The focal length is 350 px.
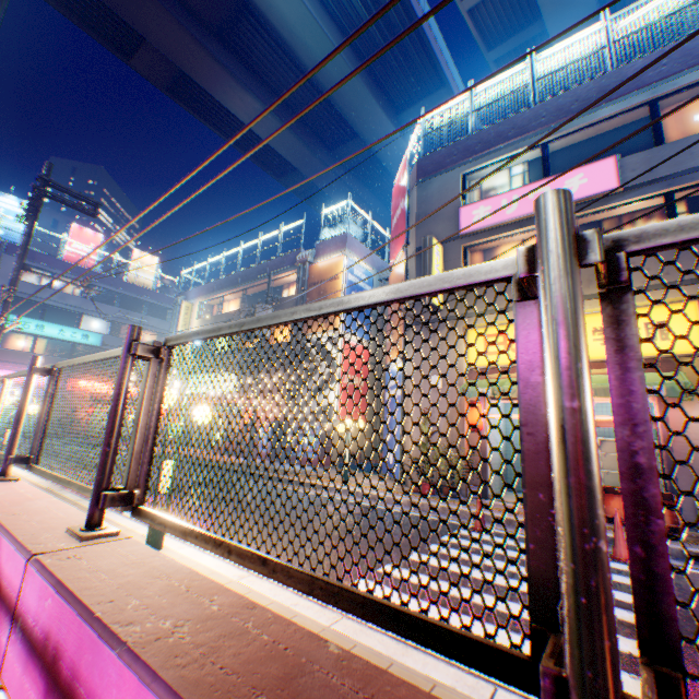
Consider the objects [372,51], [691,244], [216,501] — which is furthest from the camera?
[372,51]

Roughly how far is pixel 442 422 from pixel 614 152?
9869mm

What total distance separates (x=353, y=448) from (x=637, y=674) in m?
15.8

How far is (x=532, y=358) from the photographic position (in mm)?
1014

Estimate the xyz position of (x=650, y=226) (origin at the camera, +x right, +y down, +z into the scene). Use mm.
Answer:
(787, -321, 914)

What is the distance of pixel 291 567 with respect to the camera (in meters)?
1.37

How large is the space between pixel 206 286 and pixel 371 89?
18.9 metres

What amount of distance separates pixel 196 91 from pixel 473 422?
3072cm

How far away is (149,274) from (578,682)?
4719 cm

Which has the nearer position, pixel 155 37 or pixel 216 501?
pixel 216 501

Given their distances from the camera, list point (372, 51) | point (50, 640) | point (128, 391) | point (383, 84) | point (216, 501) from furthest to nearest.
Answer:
point (383, 84)
point (372, 51)
point (216, 501)
point (128, 391)
point (50, 640)

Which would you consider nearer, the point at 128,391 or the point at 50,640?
the point at 50,640

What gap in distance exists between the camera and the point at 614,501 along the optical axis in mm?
8492

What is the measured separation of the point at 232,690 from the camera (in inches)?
36.4

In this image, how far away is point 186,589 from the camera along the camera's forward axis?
58.1 inches

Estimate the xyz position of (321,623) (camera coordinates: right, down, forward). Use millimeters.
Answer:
(-253, 2481, 3170)

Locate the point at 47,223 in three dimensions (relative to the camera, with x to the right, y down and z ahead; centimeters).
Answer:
(-6129, -2560, 7094)

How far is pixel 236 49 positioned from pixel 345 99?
7.67 metres

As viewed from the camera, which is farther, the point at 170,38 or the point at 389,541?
the point at 170,38

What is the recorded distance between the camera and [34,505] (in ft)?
8.79

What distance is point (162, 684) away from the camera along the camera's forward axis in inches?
37.2

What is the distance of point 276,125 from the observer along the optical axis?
26797 millimetres

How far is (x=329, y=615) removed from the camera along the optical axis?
3309 millimetres
